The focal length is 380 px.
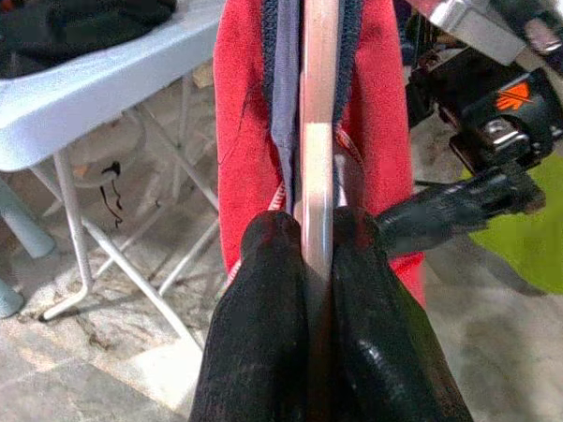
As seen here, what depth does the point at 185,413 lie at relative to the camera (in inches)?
32.51

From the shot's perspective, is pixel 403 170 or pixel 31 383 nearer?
pixel 403 170

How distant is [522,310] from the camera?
0.921 meters

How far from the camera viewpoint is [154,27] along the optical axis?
54.3cm

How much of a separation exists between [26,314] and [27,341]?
0.103 m

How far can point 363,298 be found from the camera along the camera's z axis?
2.54 inches

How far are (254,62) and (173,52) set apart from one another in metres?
0.379

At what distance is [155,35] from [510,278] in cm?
98.7

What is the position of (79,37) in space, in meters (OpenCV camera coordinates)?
(-0.252, -0.216, 0.468)

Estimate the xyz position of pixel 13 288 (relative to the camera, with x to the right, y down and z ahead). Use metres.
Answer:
(-0.834, 0.242, 1.180)

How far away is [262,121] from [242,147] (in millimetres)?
12

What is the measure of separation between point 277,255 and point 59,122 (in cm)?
35.6

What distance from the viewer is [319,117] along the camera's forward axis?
0.077m

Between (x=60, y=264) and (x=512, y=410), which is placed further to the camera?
(x=60, y=264)

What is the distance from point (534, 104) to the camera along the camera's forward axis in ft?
0.456

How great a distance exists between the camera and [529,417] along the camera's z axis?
76.9cm

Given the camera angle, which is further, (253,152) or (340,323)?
(253,152)

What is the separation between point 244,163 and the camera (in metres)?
0.138

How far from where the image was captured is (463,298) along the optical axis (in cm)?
96.0

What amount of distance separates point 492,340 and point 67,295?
1147 millimetres

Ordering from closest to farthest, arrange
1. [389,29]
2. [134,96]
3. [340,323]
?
[340,323] → [389,29] → [134,96]

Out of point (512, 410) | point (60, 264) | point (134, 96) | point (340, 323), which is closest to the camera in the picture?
point (340, 323)

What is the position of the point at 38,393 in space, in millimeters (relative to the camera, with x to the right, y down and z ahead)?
(-576, 434, 905)
